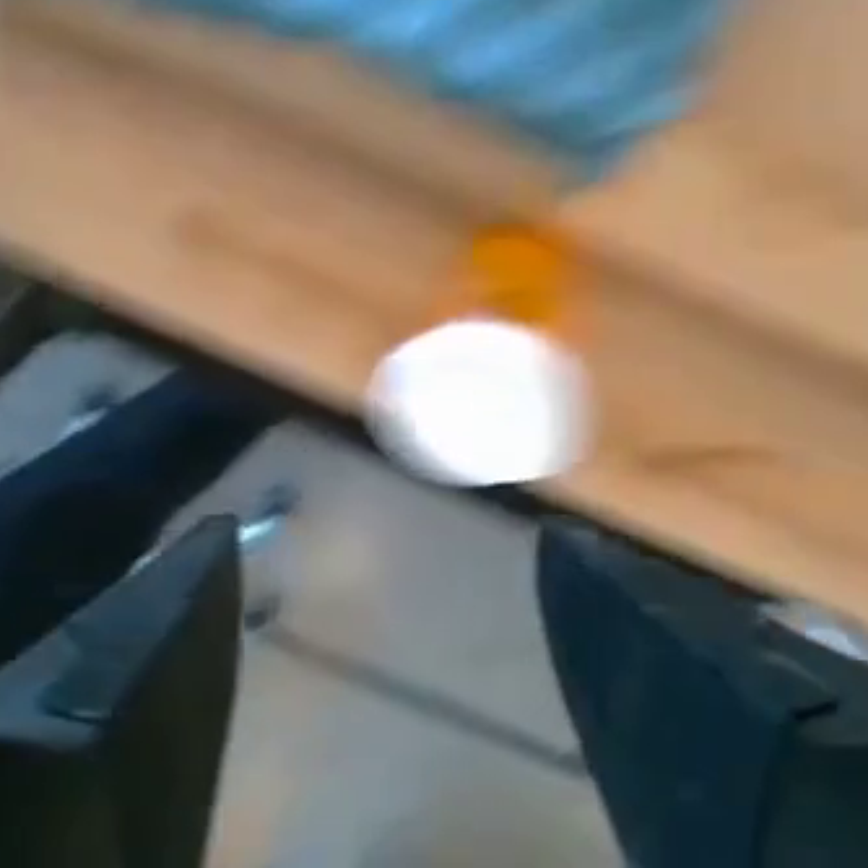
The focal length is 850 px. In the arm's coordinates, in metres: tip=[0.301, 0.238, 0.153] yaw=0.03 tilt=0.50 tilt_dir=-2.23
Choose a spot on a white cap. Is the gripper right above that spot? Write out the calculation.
White cap: at (476, 401)
Going straight down, the gripper lands at: (548, 135)
Offset right in the picture ~ -0.003 m
Offset up in the picture ~ -0.053 m
Picture right, in the arm's axes = (cos(yaw), sin(yaw)) = (cos(0.03), sin(0.03)) = (1.000, 0.030)
Picture up, in the arm's axes = (-sin(yaw), cos(yaw)) = (-0.030, 1.000)
Move = offset right * picture right + offset up * picture up = -0.003 * (1.000, 0.030) + (-0.053) * (-0.030, 1.000) = (-0.001, -0.053) m
Target = tip + move = (0.301, 0.238) + (-0.001, -0.053) = (0.300, 0.185) m
Distance to move = sqrt((-0.001)**2 + (-0.053)**2) = 0.053 m
Lined up (within 0.02 m)? 0.053 >= 0.02, so no
